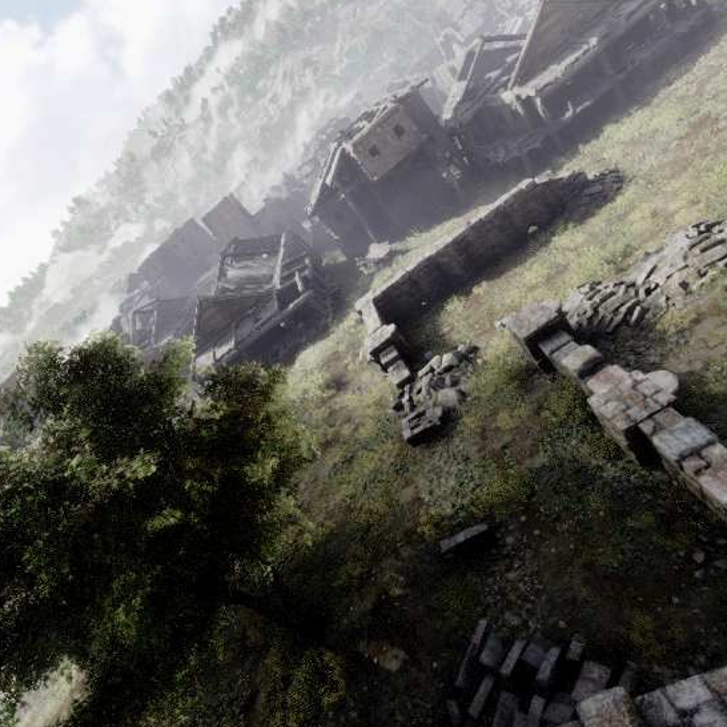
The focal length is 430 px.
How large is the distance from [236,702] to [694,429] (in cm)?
1290

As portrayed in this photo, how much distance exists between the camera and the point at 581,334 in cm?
1438

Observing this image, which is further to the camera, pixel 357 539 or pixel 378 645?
pixel 357 539

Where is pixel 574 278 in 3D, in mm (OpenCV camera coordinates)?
(8388, -3423, 17292)

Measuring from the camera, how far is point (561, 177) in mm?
21397

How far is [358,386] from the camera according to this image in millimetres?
21286

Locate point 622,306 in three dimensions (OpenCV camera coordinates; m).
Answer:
(8.31, -1.86, 14.05)

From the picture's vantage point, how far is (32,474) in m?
6.97

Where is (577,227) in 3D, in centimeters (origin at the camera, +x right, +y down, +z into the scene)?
(1013, -656, 2056)

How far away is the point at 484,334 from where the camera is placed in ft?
59.8

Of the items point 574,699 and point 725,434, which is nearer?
point 574,699

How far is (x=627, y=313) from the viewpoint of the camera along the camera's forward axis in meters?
13.8

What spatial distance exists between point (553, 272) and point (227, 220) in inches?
2049

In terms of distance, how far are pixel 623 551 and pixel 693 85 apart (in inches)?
1051

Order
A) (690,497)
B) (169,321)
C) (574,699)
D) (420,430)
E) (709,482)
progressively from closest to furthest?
1. (574,699)
2. (709,482)
3. (690,497)
4. (420,430)
5. (169,321)

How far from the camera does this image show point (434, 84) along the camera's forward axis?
62511 mm

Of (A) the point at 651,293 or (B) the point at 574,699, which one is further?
(A) the point at 651,293

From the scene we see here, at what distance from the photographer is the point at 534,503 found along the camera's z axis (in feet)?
36.2

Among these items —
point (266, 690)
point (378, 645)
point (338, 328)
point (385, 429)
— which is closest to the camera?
point (378, 645)

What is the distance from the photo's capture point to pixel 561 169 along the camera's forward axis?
89.4ft

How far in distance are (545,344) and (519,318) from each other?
51.2 inches

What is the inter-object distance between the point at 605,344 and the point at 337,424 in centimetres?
1117

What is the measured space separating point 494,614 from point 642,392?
5.88 meters
